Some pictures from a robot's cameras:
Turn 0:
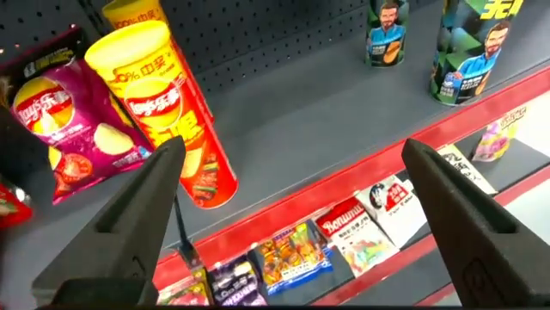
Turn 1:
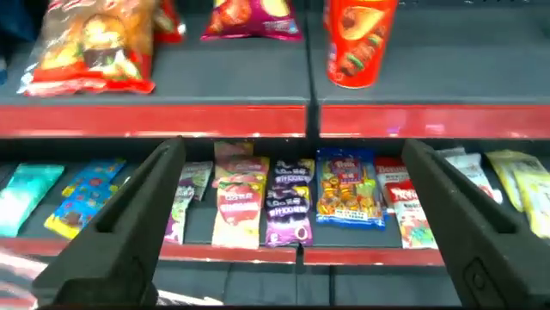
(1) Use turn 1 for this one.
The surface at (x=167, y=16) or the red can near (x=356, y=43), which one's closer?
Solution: the red can near (x=356, y=43)
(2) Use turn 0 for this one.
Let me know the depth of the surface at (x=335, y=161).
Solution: about 35.6 cm
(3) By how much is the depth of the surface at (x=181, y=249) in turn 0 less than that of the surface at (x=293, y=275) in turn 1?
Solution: 66.4 cm
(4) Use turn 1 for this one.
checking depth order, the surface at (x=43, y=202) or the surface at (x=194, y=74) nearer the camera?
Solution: the surface at (x=194, y=74)
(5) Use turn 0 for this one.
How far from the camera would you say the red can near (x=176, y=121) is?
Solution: about 25.8 cm
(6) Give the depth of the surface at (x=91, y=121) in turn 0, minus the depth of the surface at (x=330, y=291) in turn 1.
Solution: -56.2 cm
